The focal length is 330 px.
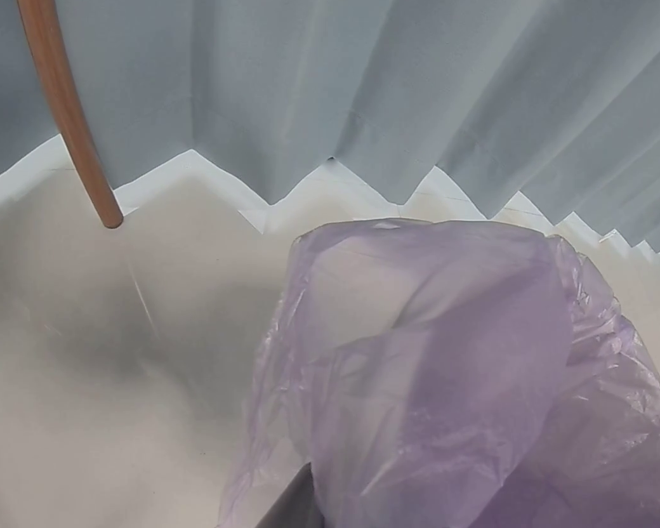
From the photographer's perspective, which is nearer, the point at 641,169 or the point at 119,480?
the point at 119,480

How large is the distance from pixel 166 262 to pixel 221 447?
222 millimetres

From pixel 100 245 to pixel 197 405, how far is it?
232mm

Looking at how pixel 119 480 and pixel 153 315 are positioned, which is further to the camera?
pixel 153 315

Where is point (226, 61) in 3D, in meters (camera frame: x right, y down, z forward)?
(-0.109, -0.212, 0.308)

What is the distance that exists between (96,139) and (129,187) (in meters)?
0.09

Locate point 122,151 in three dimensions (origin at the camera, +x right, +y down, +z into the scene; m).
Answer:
(-0.245, -0.135, 0.344)

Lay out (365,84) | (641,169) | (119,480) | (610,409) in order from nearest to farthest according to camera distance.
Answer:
(610,409)
(119,480)
(365,84)
(641,169)

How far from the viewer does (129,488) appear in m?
0.24

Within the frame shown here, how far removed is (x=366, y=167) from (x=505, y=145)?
0.726ft

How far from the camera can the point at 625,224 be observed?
69.9 cm

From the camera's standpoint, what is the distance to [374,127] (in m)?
0.42

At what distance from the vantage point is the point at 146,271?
362 millimetres

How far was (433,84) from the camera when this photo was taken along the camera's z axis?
13.22 inches

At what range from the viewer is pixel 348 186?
52.2cm

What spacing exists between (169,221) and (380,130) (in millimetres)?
300

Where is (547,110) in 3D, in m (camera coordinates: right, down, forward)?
(0.299, -0.220, 0.381)

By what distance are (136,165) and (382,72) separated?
32.5cm

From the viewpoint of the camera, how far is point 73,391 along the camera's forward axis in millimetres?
271

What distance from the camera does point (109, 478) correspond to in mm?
241

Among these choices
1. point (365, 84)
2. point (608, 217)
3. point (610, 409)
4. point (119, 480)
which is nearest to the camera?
point (610, 409)

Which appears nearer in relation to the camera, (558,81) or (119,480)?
(119,480)

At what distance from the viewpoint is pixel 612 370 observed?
13.6 cm
